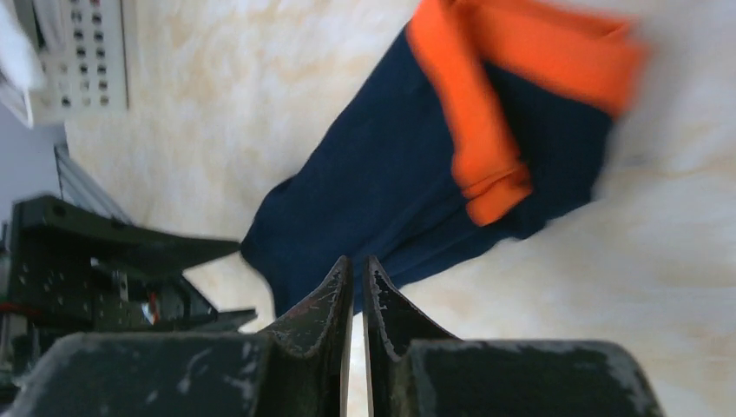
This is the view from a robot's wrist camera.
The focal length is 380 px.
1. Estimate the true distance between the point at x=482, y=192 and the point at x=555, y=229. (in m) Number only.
0.04
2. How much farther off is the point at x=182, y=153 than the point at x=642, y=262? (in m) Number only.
0.20
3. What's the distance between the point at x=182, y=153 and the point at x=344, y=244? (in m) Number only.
0.21
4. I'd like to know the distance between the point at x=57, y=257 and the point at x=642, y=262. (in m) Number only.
0.29
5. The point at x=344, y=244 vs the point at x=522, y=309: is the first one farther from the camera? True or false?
true
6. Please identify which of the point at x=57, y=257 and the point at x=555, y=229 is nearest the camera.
point at x=555, y=229
